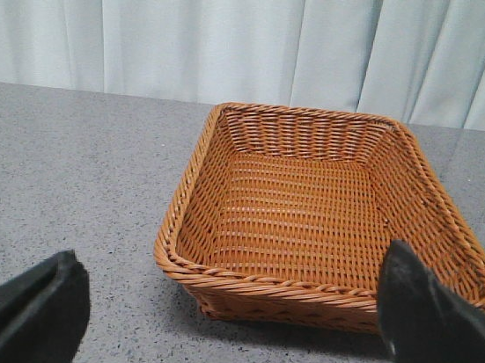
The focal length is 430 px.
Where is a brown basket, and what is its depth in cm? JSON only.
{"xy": [292, 199], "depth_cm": 47.4}
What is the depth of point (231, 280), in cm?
27.5
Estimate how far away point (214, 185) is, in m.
0.440
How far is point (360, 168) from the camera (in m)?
0.553
